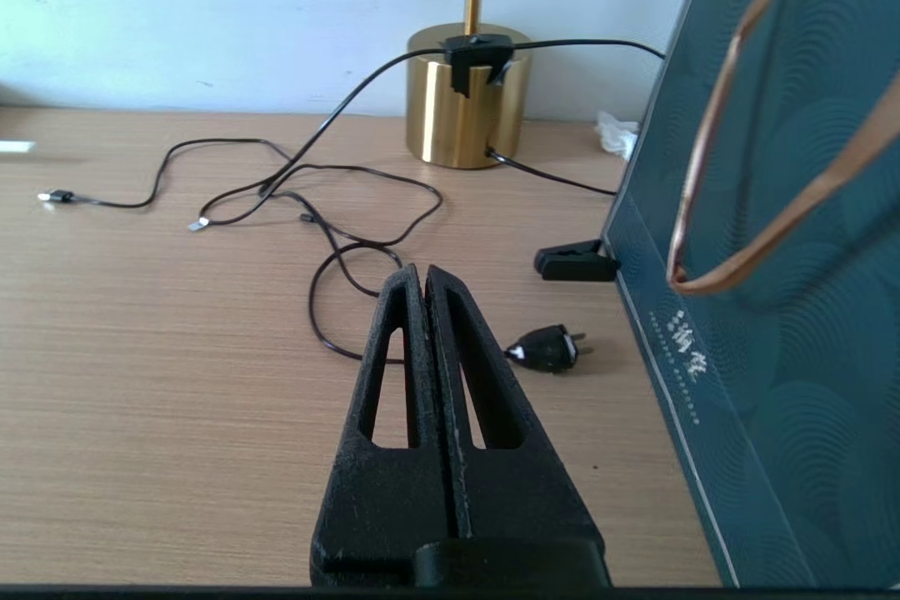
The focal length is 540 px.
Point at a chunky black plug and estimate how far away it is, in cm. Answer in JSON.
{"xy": [548, 347], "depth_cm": 35.8}
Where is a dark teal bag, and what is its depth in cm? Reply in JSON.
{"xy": [774, 333], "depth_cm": 24.9}
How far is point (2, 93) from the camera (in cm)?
64.5
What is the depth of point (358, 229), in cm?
48.5
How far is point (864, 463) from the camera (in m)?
0.20
